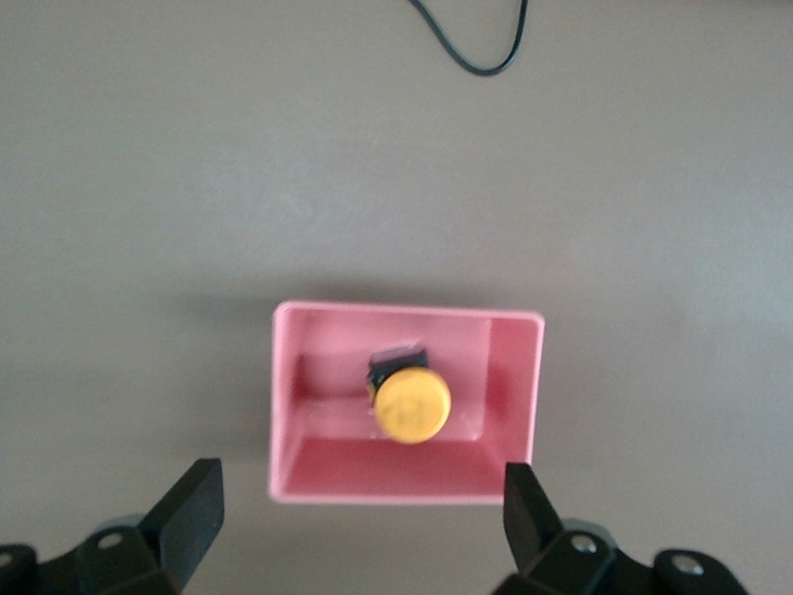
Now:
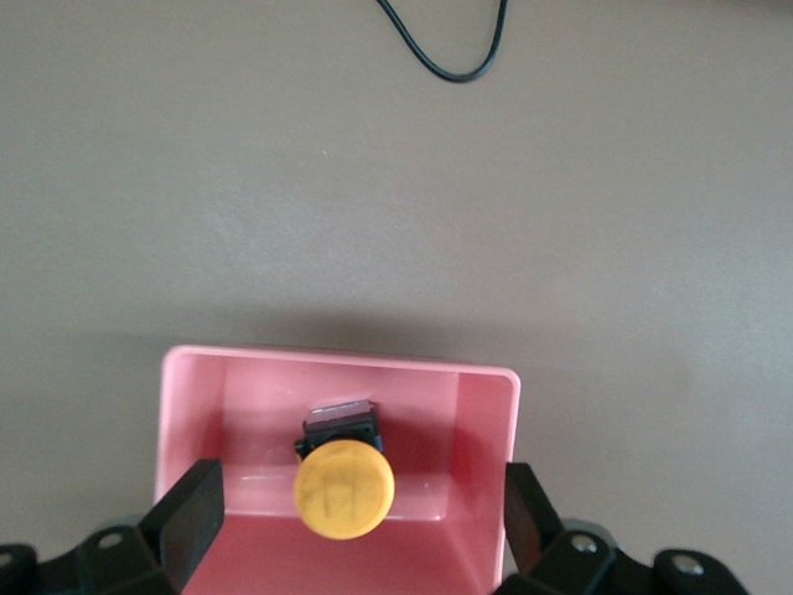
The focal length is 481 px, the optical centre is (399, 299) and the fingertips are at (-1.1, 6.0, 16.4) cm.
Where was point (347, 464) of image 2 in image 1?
[415, 385]
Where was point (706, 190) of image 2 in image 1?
[699, 160]
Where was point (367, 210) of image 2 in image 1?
[412, 188]
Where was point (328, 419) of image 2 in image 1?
[389, 359]
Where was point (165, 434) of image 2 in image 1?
[277, 371]
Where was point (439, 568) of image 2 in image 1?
[479, 470]
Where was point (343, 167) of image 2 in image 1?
[392, 153]
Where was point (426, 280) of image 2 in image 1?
[463, 245]
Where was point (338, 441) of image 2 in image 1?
[407, 369]
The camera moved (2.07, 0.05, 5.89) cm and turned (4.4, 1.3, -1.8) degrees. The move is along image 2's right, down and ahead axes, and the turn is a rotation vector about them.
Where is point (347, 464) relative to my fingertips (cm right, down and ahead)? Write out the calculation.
Same point in image 1: (415, 385)
Lens distortion: small
With the camera's turn undone = (415, 385) rotated by (-4.4, -1.3, 1.8) degrees = (401, 424)
Shift in x = 401 − 347 = 54 px
Pixels from centre = 401 − 399 = 2 px
Depth = (focal length × move right − pixels from centre × move ahead) ÷ shift = (481 × 2.07 − 2 × 5.89) ÷ 54 = (995.67 − 11.78) ÷ 54 = 983.89 ÷ 54 = 18.2 cm
Right of the camera = (x − centre x) × depth ÷ focal length = (347 − 399) × 18.2 ÷ 481 = -2.0 cm
Down from the camera = (y − centre y) × depth ÷ focal length = (464 − 299) × 18.2 ÷ 481 = 6.2 cm
From the fingertips = (right, down, depth) − fingertips = (-2.0, 6.2, 18.2) − (-1.1, 6.0, 16.4) = (-0.9, 0.2, 1.8) cm
If I closed now, would that point be between the fingertips? no
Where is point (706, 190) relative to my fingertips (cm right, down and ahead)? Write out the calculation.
Same point in image 1: (699, 160)
Lens distortion: small
With the camera's turn undone = (699, 160) rotated by (-4.4, -1.3, 1.8) degrees = (682, 210)
Shift in x = 682 − 706 = -24 px
Pixels from centre = 682 − 399 = 283 px
Depth = (focal length × move right − pixels from centre × move ahead) ÷ shift = (481 × 2.07 − 283 × 5.89) ÷ (-24) = (995.67 − 1666.87) ÷ (-24) = -671.2 ÷ (-24) = 28.0 cm
Right of the camera ≈ 18.1 cm
Down from the camera ≈ -6.5 cm
From the fingertips = (right, down, depth) − fingertips = (18.1, -6.5, 28.0) − (-1.1, 6.0, 16.4) = (19.2, -12.5, 11.6) cm
If I closed now, would that point be between the fingertips? no
